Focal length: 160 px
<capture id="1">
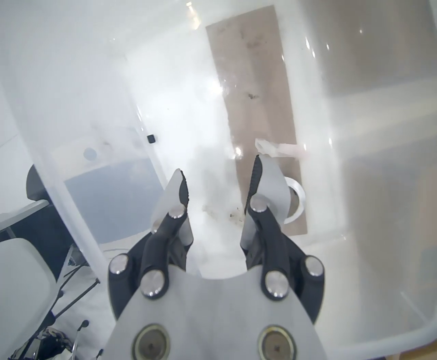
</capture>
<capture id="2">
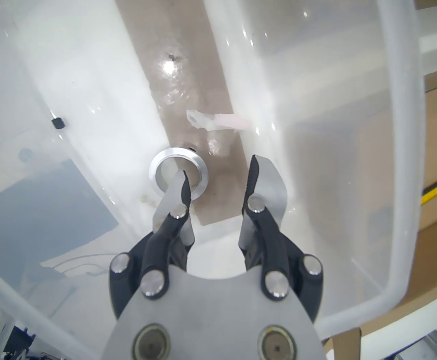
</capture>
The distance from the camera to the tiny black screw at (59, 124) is 12.3 centimetres.
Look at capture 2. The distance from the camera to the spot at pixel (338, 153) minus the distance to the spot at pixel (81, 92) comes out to 3.2 centimetres.
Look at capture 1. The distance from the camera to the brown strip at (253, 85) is 14.3 centimetres.
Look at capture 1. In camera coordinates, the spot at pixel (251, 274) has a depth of 6.1 centimetres.
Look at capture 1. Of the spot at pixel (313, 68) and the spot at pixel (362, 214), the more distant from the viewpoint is the spot at pixel (362, 214).
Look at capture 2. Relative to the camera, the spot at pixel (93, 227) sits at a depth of 16.3 centimetres.
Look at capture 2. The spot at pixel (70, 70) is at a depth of 11.4 centimetres.
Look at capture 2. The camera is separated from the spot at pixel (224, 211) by 16.6 centimetres.
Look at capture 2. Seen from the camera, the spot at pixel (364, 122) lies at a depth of 14.3 centimetres.
